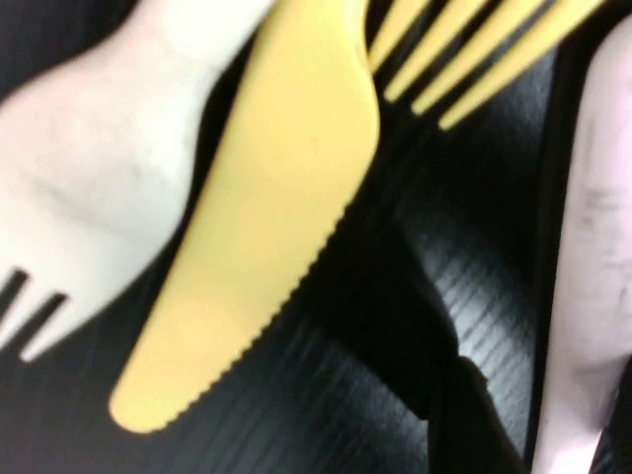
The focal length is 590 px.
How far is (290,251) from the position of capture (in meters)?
0.094

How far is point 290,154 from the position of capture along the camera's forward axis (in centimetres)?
8.4

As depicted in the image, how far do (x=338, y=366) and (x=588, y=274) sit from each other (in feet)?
0.151

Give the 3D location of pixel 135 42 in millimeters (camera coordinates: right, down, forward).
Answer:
(-20, -23, 70)

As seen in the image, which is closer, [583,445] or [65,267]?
[65,267]

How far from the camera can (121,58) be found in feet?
0.231

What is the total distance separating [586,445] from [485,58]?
3.40 inches

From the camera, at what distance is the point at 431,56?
0.083m

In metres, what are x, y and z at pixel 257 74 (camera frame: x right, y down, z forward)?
(-0.007, -0.022, 0.078)

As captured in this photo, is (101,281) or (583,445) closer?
(101,281)

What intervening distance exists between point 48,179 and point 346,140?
40mm

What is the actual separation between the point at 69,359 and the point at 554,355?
0.287ft

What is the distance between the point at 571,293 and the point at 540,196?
19 millimetres

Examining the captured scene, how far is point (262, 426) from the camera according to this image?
0.382 feet

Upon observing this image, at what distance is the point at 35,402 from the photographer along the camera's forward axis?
10.8 centimetres

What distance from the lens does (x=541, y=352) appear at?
0.114 m

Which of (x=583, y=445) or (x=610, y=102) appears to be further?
(x=583, y=445)

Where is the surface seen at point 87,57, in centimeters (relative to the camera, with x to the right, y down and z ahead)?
(-2.7, -2.2, 7.2)

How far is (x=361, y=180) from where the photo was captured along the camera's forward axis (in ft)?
0.302

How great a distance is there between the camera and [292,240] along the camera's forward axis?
9.2 cm
